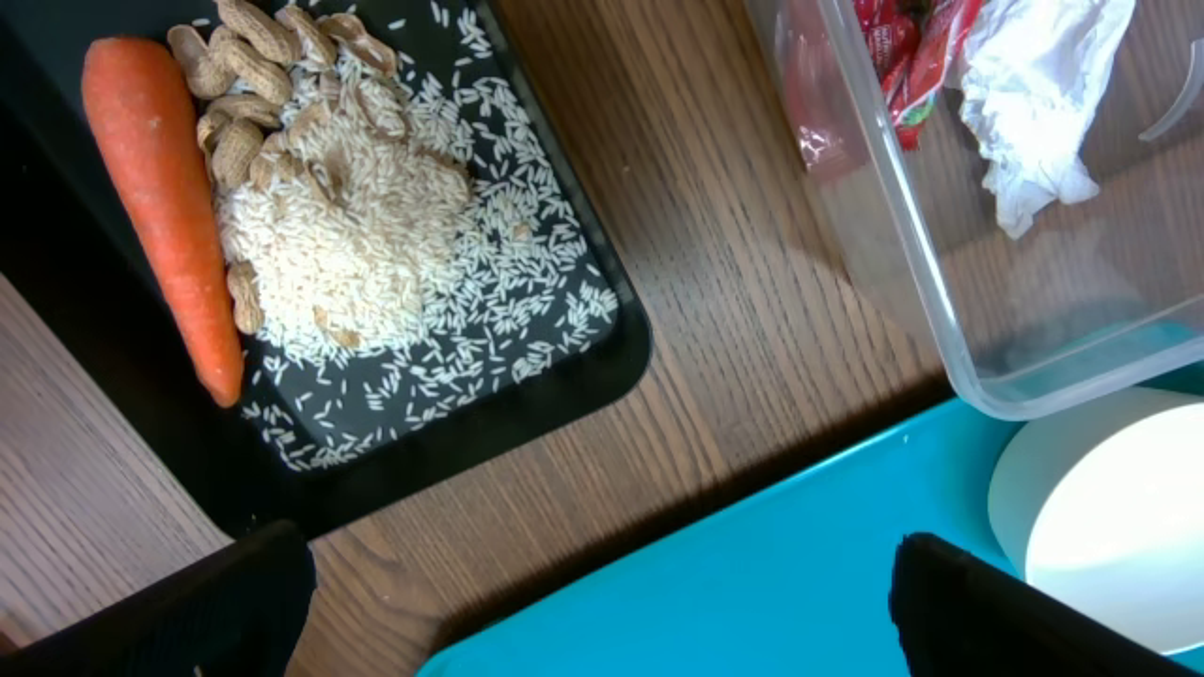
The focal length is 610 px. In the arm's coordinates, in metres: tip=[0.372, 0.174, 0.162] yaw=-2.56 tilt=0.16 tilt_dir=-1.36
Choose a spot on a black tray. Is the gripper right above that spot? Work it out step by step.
Black tray: pixel (72, 262)
Spot straight below the gripper: (579, 301)
Error right in the image ≈ -0.189 m
Error up in the image ≈ 0.019 m
Image right, in the arm's axes = (cos(yaw), sin(yaw)) = (cos(-2.56), sin(-2.56)) = (-0.836, -0.549)
Image up, in the arm's axes = (-sin(yaw), cos(yaw)) = (0.549, -0.836)
Move = error right · image right + error up · image up = -0.189 · (-0.836, -0.549) + 0.019 · (0.549, -0.836) = (0.168, 0.088) m
Target = tip + move = (0.372, 0.174) + (0.168, 0.088) = (0.540, 0.262) m
Distance to move = √(0.168² + 0.088²) = 0.190 m
Lined up (within 0.02 m)? 0.190 ≥ 0.02, so no
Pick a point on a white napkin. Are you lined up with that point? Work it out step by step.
White napkin: pixel (1043, 44)
Spot straight below the gripper: (579, 301)
Error right in the image ≈ 0.154 m
Error up in the image ≈ 0.096 m
Image right, in the arm's axes = (cos(yaw), sin(yaw)) = (cos(-2.56), sin(-2.56)) = (-0.836, -0.549)
Image up, in the arm's axes = (-sin(yaw), cos(yaw)) = (0.549, -0.836)
Move = error right · image right + error up · image up = 0.154 · (-0.836, -0.549) + 0.096 · (0.549, -0.836) = (-0.076, -0.165) m
Target = tip + move = (0.372, 0.174) + (-0.076, -0.165) = (0.296, 0.009) m
Distance to move = √((-0.076)² + (-0.165)²) = 0.182 m
Lined up (within 0.02 m)? 0.182 ≥ 0.02, so no
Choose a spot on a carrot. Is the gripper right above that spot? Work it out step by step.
Carrot: pixel (140, 111)
Spot straight below the gripper: (579, 301)
Error right in the image ≈ -0.145 m
Error up in the image ≈ 0.070 m
Image right, in the arm's axes = (cos(yaw), sin(yaw)) = (cos(-2.56), sin(-2.56)) = (-0.836, -0.549)
Image up, in the arm's axes = (-sin(yaw), cos(yaw)) = (0.549, -0.836)
Move = error right · image right + error up · image up = -0.145 · (-0.836, -0.549) + 0.070 · (0.549, -0.836) = (0.160, 0.021) m
Target = tip + move = (0.372, 0.174) + (0.160, 0.021) = (0.532, 0.195) m
Distance to move = √(0.160² + 0.021²) = 0.161 m
Lined up (within 0.02 m)? 0.161 ≥ 0.02, so no
